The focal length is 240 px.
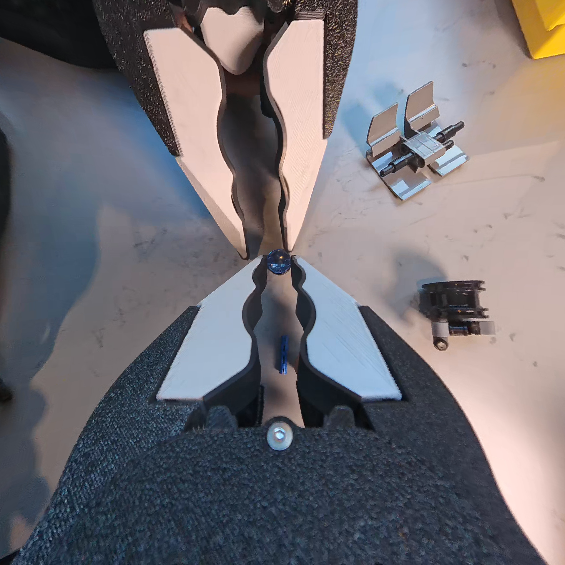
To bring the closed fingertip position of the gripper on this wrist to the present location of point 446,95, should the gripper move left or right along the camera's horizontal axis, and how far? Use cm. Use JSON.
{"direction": "right", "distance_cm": 11.9}

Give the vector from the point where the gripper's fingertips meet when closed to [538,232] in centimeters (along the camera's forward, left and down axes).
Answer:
(0.4, -16.9, -1.9)

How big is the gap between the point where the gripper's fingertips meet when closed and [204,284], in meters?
0.056

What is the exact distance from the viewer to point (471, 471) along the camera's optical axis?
0.050 meters

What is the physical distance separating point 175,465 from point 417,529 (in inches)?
1.76

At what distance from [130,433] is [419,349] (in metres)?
0.156

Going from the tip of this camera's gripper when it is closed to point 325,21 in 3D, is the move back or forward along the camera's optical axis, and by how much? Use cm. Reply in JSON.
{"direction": "back", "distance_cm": 6.0}

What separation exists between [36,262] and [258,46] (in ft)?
0.649

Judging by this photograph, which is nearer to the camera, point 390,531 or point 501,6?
point 390,531

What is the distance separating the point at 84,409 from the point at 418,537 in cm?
19.4

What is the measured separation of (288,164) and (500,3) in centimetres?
23.0

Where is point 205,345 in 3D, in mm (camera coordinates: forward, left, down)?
(78, 25, 21)

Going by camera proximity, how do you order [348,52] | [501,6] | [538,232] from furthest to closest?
1. [501,6]
2. [538,232]
3. [348,52]

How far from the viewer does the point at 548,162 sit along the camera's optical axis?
162 millimetres

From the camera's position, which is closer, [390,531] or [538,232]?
[390,531]

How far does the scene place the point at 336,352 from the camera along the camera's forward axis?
0.076 m

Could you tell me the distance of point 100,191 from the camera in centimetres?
17.3

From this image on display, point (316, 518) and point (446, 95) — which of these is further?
point (446, 95)

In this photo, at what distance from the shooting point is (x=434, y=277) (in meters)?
0.156

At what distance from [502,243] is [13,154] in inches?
14.06

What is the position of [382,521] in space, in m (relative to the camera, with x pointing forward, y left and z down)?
(0.041, -0.017, 0.041)

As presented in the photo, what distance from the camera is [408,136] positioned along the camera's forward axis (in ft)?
0.547

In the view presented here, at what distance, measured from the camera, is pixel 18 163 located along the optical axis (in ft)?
0.585

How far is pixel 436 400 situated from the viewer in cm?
6.3

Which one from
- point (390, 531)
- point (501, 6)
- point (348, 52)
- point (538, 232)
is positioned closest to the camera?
point (390, 531)

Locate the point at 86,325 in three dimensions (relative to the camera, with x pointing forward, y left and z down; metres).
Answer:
(0.161, 0.133, 0.029)

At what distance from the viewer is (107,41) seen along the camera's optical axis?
0.086m
